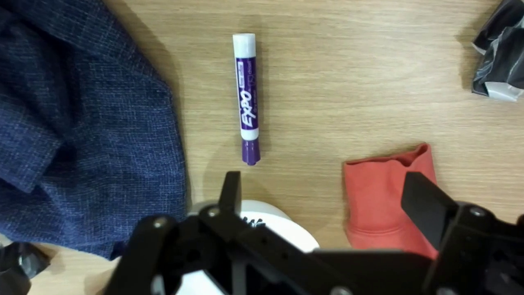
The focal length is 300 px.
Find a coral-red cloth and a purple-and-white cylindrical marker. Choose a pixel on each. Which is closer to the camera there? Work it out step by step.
Coral-red cloth: at (383, 196), depth ≈ 30.8 cm
Purple-and-white cylindrical marker: at (247, 98), depth ≈ 26.0 cm
Comparison: 26.0 < 30.8
Answer: purple-and-white cylindrical marker
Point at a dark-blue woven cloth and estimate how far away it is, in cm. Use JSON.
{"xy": [115, 123], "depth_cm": 27.9}
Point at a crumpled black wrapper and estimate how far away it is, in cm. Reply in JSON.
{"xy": [501, 59], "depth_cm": 25.1}
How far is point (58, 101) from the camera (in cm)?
24.9
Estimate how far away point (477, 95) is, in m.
0.283
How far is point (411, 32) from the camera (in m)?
0.258
